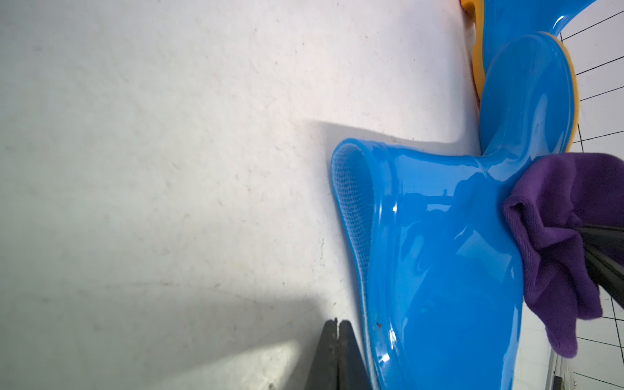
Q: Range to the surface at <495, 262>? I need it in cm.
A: The surface at <495, 262> sits about 16.3 centimeters away.
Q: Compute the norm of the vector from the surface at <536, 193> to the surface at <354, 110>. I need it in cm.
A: roughly 18.3 centimeters
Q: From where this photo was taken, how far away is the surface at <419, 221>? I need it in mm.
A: The surface at <419, 221> sits about 123 millimeters away.
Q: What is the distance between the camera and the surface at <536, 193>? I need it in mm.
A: Roughly 186 millimeters.
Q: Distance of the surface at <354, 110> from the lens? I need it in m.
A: 0.124 meters.
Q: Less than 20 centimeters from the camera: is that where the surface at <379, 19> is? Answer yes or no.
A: Yes
